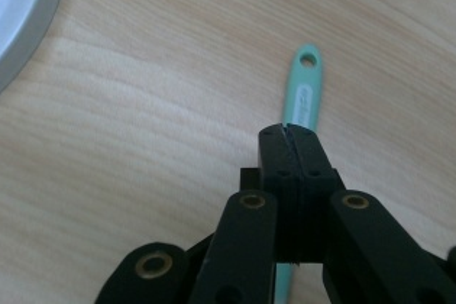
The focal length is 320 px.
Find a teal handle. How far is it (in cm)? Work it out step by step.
Pixel: (303, 96)
Endpoints: (289, 84), (320, 88)
Size in the image = sqrt((320 - 289)^2 + (88 - 84)^2) = 31 px
Physical size ≈ 1.4 cm
Distance = focal length * physical size / size in the image = 320 * 1.4 / 31 = 14.5 cm
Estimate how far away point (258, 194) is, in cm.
7.6
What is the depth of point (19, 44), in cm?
13.4
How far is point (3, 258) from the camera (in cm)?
12.2
